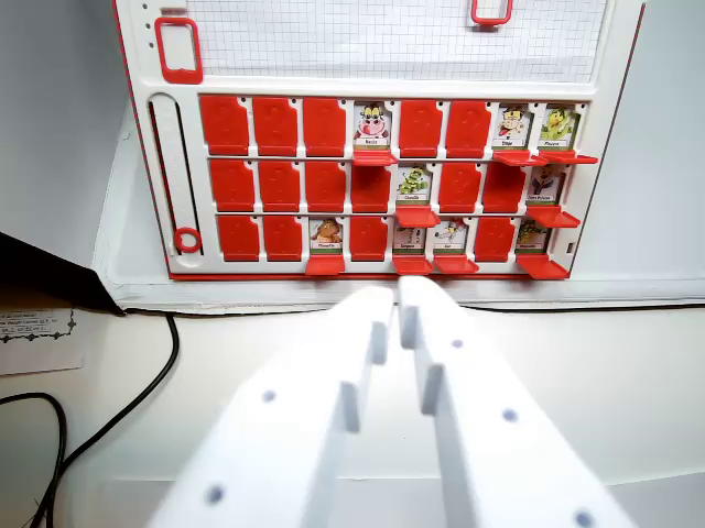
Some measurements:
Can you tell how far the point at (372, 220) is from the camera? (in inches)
11.0 inches

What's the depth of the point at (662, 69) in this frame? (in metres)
0.278 metres

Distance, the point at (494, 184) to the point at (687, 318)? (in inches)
8.5 inches

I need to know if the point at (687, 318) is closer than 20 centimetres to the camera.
no

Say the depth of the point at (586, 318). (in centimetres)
31.4 centimetres

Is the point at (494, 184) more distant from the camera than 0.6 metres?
no

